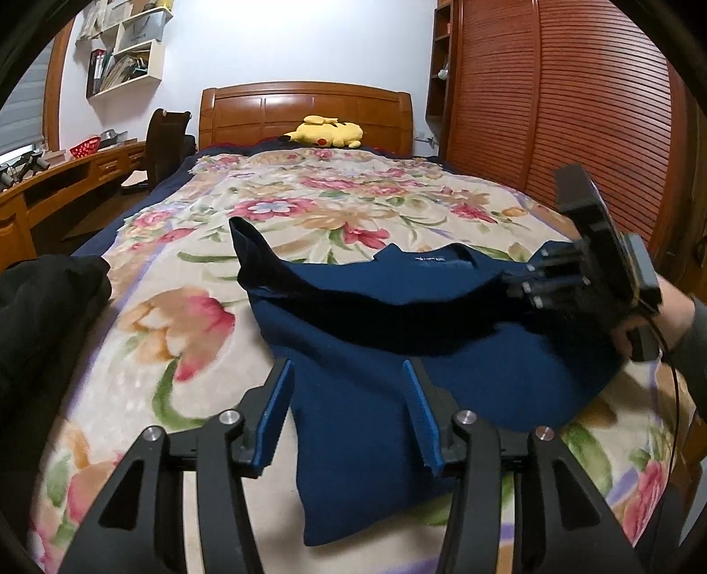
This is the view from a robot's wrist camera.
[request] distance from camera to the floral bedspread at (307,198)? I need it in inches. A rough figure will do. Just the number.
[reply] 27
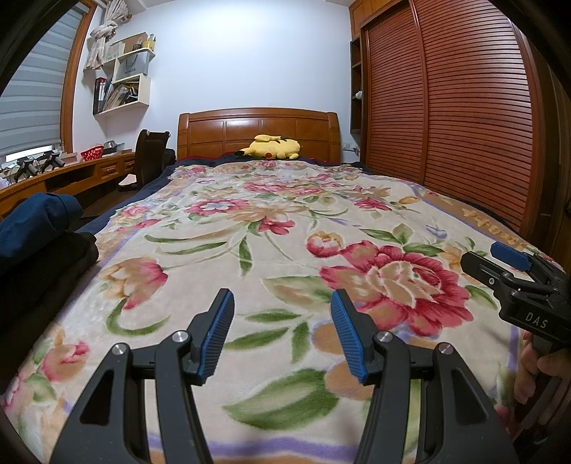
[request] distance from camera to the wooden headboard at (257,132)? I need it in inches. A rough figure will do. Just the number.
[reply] 68
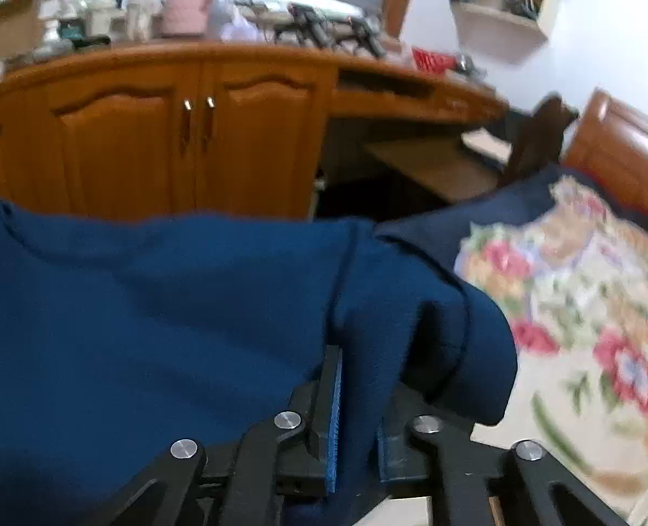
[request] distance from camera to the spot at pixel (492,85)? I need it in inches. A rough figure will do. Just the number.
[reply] 62
